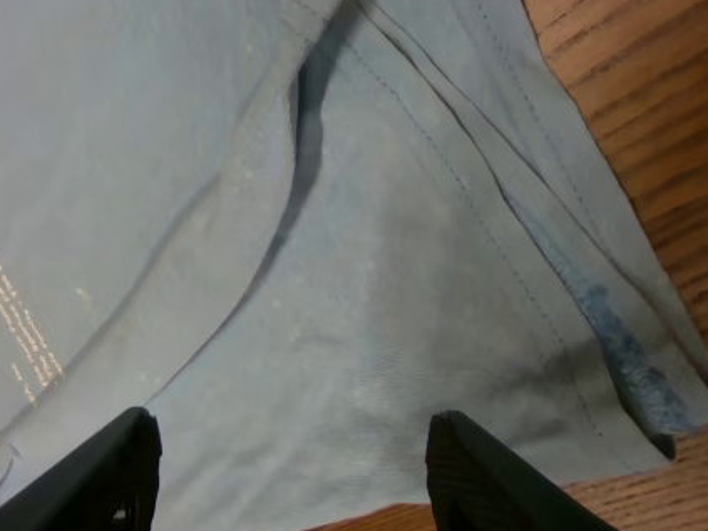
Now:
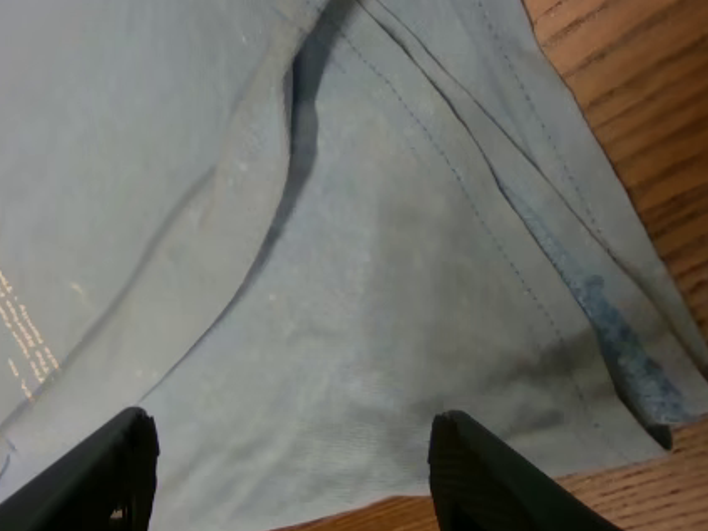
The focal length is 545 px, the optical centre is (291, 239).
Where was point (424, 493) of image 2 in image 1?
[425, 499]
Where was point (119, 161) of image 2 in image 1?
[125, 168]
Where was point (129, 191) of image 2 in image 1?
[135, 198]
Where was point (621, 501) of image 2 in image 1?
[625, 510]
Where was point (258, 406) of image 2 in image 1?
[261, 412]
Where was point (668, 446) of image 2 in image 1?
[671, 455]
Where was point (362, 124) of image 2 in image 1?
[367, 133]
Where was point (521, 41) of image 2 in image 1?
[525, 52]
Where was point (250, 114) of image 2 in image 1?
[255, 123]
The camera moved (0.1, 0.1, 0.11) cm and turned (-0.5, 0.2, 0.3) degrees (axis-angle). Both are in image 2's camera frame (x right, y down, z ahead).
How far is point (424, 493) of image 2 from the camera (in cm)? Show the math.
In image 1: (425, 499)
Lens distortion: small
Without the rotation = (425, 499) rotated by (0.5, -0.2, -0.3) degrees = (424, 492)
Disparity in y = 492 - 493 = -1 px, too small to triangulate
Depth ≈ 18.6 cm
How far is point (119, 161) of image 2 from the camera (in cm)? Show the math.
In image 1: (125, 168)
Lens distortion: small
Without the rotation = (125, 168) rotated by (0.5, -0.2, -0.3) degrees = (122, 164)
Disparity in x = 122 - 119 = 3 px, too small to triangulate
Depth ≈ 20.9 cm
